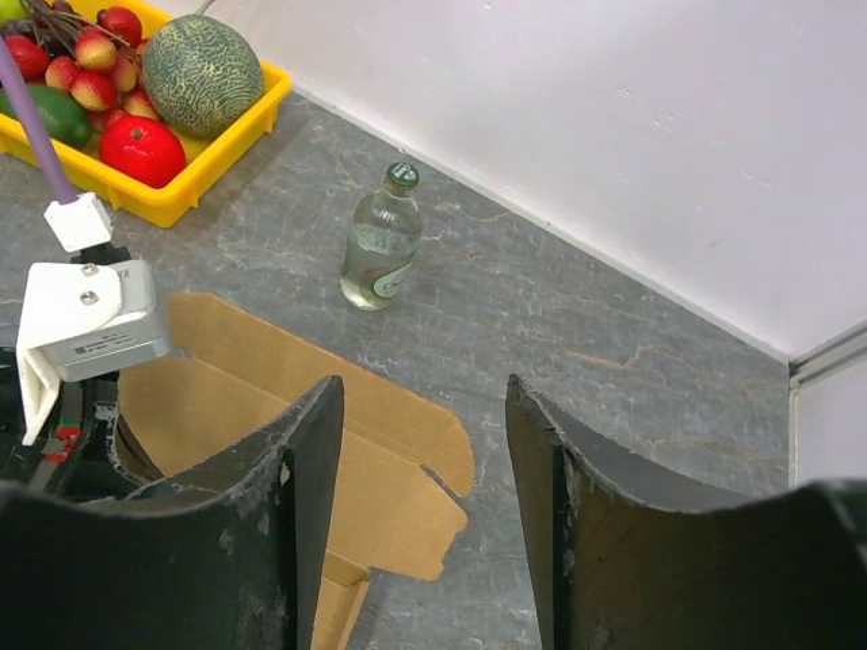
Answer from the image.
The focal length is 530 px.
### If this image were displayed normally, would the part of the cardboard at (187, 406) show up on the left or right half?
left

### A hand reaching in from which edge of the photo is more likely to knock the cardboard at (187, 406), right or left?
left

